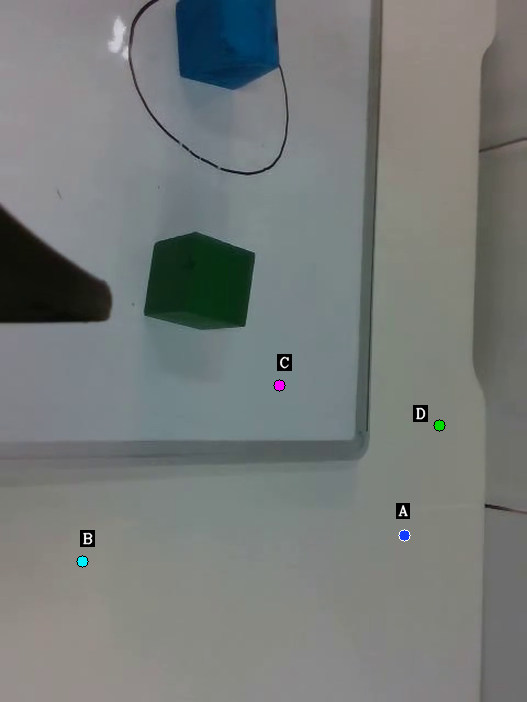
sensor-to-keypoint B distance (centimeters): 40
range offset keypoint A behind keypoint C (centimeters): 10
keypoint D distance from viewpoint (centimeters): 66
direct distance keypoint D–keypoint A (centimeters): 12
